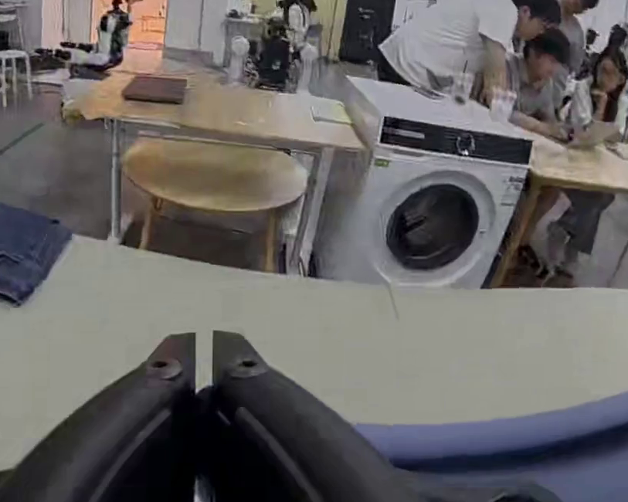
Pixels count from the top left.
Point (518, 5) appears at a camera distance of 170.6 centimetres.
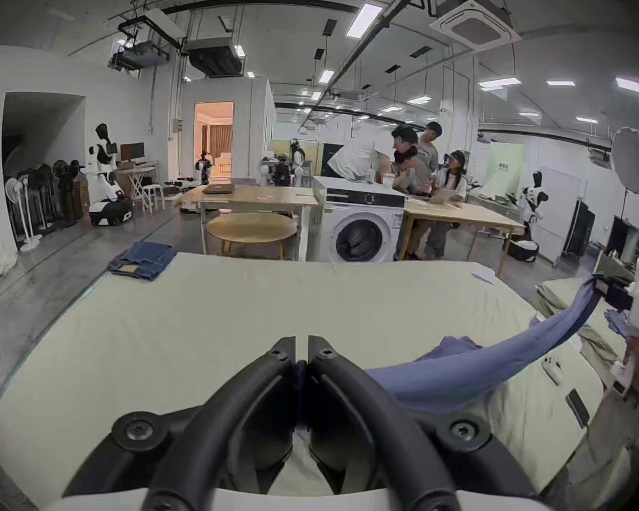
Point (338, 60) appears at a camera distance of 624.1 centimetres.
